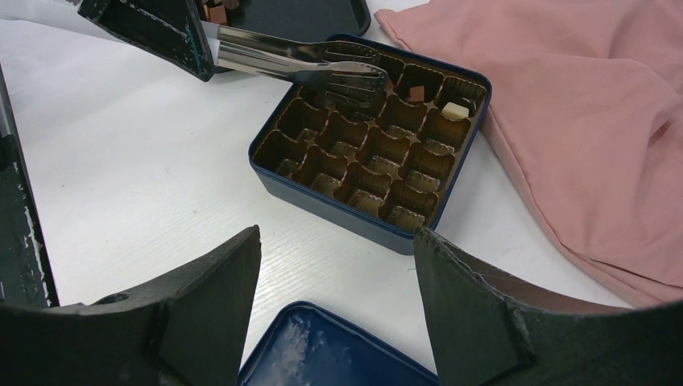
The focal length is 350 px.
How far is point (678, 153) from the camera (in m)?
0.310
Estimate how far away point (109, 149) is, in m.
0.409
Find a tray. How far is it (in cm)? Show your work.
Position in the image: (357, 168)
Edges: (285, 96), (459, 171)
Apparent span = √((459 - 285)² + (171 - 96)²) = 189 px
Real span ≈ 18.4 cm
Depth = focal length × real span / apparent span = 350 × 18.4 / 189 = 34.1 cm
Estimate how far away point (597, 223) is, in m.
0.296
